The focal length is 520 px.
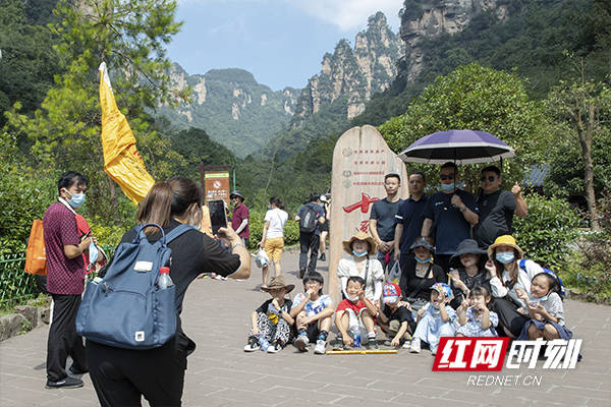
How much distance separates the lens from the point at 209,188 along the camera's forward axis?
48.6ft

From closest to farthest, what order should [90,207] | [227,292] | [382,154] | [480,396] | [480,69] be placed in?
1. [480,396]
2. [382,154]
3. [227,292]
4. [90,207]
5. [480,69]

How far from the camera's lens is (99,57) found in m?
13.3

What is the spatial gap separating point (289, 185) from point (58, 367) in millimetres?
44730

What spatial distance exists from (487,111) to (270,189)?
1115 inches

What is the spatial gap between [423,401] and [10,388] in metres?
3.34

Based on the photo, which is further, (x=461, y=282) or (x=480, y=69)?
(x=480, y=69)

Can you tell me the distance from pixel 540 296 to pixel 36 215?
6.88 m

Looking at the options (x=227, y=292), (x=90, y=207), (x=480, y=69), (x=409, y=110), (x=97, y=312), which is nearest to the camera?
(x=97, y=312)

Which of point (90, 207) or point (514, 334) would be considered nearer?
point (514, 334)

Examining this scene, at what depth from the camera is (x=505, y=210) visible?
18.1 feet

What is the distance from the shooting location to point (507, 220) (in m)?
5.59

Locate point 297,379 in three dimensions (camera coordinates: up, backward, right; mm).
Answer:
(-1483, -4375, -64)

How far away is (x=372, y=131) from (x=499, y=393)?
435cm

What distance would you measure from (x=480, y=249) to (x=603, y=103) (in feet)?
79.3

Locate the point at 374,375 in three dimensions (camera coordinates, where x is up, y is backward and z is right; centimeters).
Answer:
(-147, -441, 59)

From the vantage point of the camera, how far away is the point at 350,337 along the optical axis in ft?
17.9

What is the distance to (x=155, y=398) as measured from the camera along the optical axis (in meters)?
2.18

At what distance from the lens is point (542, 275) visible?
466 centimetres

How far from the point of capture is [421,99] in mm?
24906

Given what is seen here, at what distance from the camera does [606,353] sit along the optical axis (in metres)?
4.96

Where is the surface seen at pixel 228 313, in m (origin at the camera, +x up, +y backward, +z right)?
(-1.56, -7.32, -1.09)

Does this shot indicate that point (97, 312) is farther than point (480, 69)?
No
